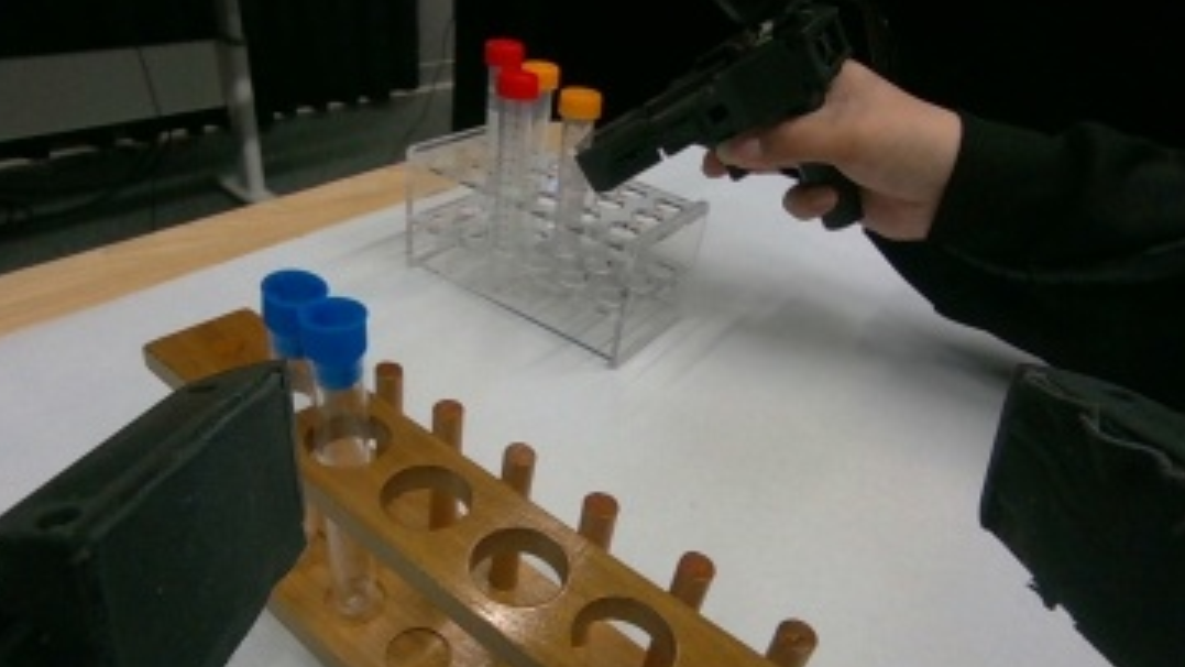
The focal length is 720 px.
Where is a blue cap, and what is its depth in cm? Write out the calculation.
Location: (335, 318)
Endpoints: (335, 298), (335, 387)
Size in the image = 387 - 298 = 89 px
Real size: about 2.2 cm
Distance from the camera = focal length * real size / size in the image = 720 * 2.2 / 89 = 17.8 cm
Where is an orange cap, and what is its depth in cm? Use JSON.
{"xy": [582, 100], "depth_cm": 36.2}
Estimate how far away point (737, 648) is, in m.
0.154
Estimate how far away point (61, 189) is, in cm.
179.3
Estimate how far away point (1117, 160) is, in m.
0.327
